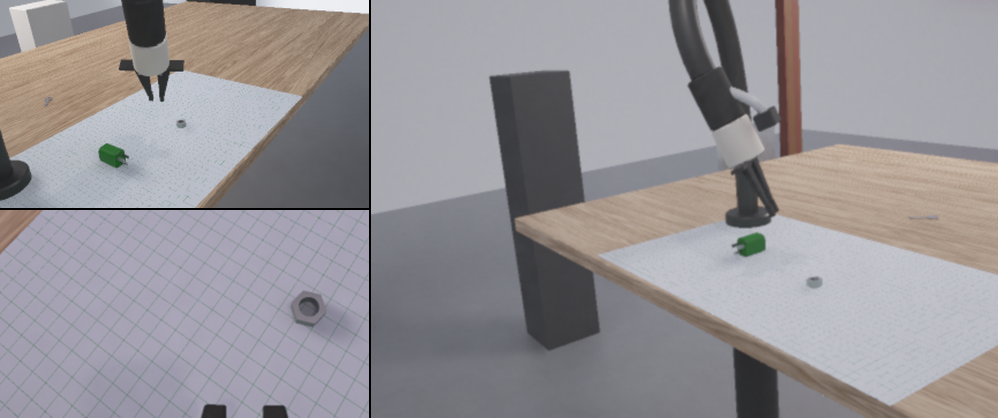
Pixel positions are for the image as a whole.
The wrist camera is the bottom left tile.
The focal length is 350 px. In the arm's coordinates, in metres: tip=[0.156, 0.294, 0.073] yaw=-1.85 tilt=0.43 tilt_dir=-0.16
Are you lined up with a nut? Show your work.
Nut: at (313, 300)
Going straight down, the gripper lands at: (253, 415)
Gap right in the image ≈ 0.039 m
Gap up in the image ≈ 0.068 m
Image right, in the arm's axes = (cos(yaw), sin(yaw)) = (cos(-1.85), sin(-1.85)) = (-0.276, -0.961)
Image up, in the arm's axes = (-sin(yaw), cos(yaw)) = (0.961, -0.276)
Move = gap right * image right + gap up * image up = 0.039 * (-0.276, -0.961) + 0.068 * (0.961, -0.276) = (0.055, -0.056) m
Target = tip + move = (0.156, 0.294) + (0.055, -0.056) = (0.211, 0.238) m
Distance to move = sqrt(0.055^2 + (-0.056)^2) = 0.078 m
Lined up (within 0.02 m)? 0.078 >= 0.02, so no
